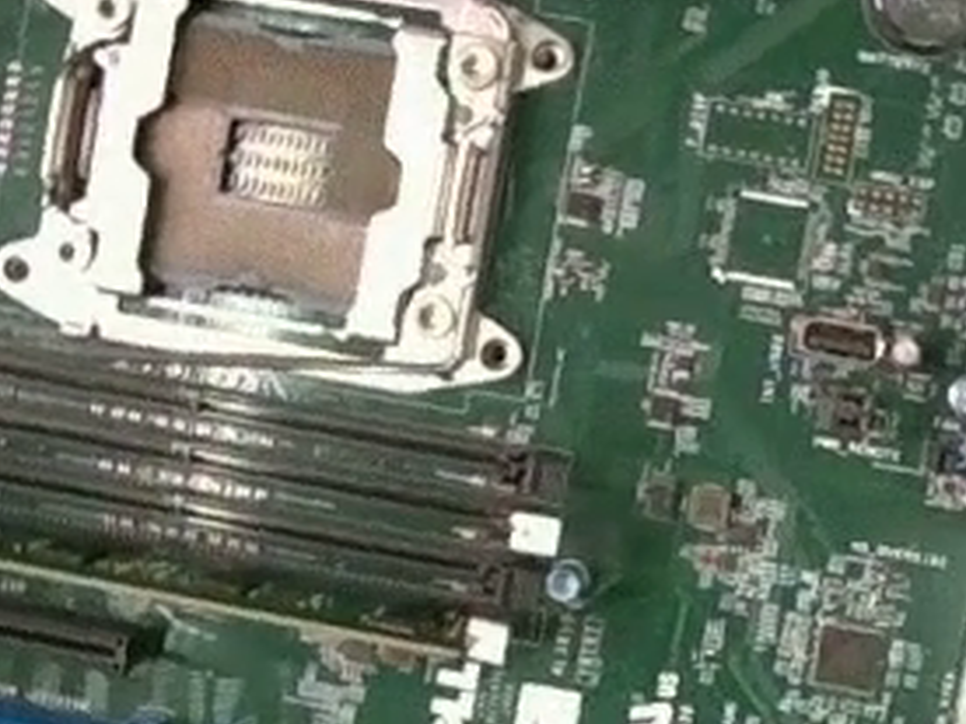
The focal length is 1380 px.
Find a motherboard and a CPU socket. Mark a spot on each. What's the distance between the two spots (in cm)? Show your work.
Motherboard: pixel (211, 341), depth ≈ 26.1 cm
CPU socket: pixel (271, 183), depth ≈ 25.9 cm
Gap across the image ≈ 3.2 cm
Depth gap = 26.1 - 25.9 = 0.2 cm
Straight-line distance = √(gap across the image² + depth gap²) = √(3.2² + 0.2²) = 3.2 cm
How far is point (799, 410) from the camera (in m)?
0.256
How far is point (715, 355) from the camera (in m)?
0.257
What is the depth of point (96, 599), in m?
0.266
